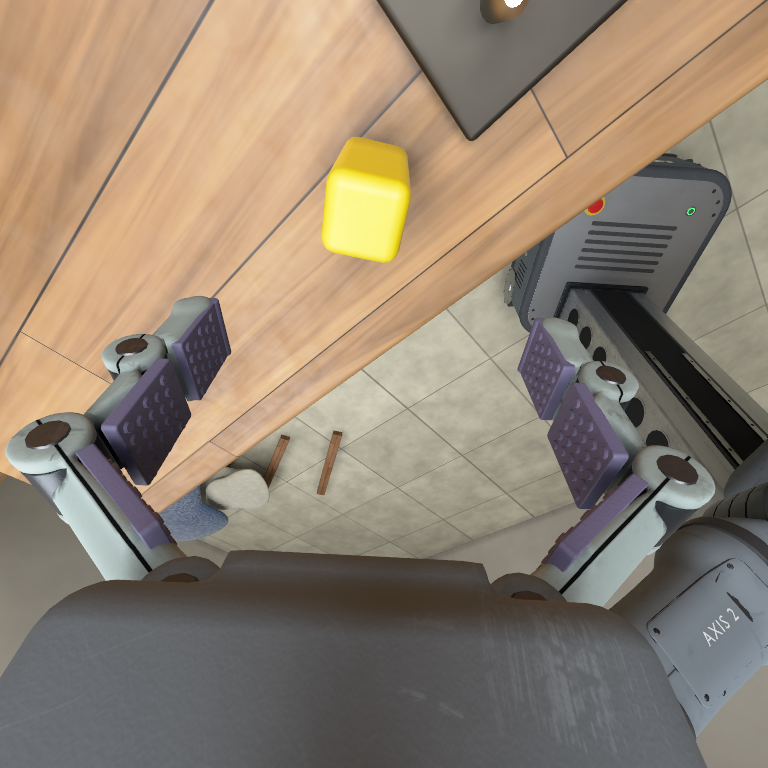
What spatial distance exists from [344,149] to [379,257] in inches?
3.59

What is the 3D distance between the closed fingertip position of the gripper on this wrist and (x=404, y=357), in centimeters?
139.8

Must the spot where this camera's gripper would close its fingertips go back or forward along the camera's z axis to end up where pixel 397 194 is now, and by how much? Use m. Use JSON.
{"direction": "forward", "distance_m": 0.099}

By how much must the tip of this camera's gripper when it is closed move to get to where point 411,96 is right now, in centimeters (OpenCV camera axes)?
(2.5, -21.1, 17.1)

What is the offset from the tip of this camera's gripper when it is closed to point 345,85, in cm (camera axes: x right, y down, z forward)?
(-2.8, -21.7, 16.8)

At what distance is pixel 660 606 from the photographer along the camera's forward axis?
28.9 centimetres

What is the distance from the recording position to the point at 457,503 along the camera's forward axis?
7.155 ft

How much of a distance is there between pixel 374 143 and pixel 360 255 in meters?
0.117

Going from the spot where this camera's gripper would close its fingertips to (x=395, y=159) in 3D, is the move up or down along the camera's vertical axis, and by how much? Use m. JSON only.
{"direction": "up", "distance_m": 0.145}

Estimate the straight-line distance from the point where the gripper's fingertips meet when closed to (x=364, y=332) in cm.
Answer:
32.0

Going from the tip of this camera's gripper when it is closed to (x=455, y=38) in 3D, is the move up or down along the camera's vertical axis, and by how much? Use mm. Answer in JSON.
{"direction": "up", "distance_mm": 229}

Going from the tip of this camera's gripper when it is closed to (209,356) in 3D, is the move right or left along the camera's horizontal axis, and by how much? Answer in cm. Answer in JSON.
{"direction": "left", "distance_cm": 5.4}

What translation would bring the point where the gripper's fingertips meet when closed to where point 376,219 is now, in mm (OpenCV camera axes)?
(-2, -86, 108)

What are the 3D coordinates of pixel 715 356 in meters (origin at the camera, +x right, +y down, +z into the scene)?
(1.272, -0.105, 1.492)

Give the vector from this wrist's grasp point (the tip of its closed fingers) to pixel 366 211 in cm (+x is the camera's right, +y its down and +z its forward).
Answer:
(-0.8, -9.0, 10.5)

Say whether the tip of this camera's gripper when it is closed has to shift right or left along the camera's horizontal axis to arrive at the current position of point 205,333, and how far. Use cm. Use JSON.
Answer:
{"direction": "left", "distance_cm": 5.4}

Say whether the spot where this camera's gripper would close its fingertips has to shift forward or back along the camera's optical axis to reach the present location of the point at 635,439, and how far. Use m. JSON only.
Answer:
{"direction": "back", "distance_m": 0.047}

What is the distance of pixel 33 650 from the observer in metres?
0.042

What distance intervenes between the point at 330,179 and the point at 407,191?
47mm

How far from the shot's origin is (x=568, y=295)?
3.450ft
